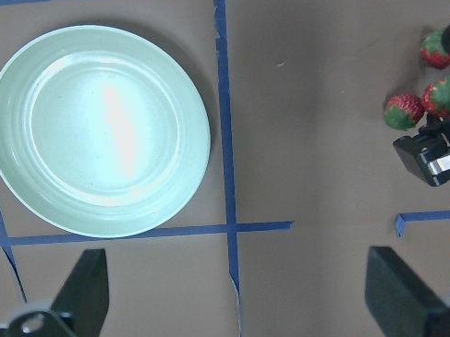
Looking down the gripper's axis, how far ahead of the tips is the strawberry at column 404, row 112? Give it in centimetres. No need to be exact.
22

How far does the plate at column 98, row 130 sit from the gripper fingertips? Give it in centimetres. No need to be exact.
27

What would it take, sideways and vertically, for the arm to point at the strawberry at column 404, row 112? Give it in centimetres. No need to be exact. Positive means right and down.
(15, -3)

